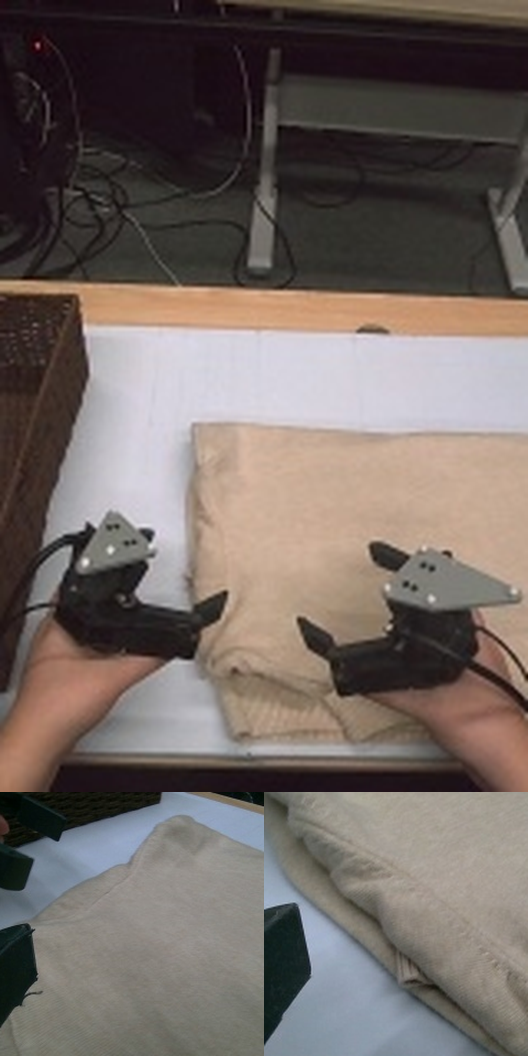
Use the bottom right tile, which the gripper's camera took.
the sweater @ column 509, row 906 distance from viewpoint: 6.4 inches
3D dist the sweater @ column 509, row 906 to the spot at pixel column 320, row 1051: 4.7 inches
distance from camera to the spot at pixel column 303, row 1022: 5.3 inches
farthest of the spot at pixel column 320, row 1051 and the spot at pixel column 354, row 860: The spot at pixel column 354, row 860
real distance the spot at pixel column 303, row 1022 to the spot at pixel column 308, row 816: 3.8 inches
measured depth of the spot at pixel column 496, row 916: 6.0 inches
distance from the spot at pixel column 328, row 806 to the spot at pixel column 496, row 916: 4.0 inches
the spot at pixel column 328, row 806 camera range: 6.3 inches
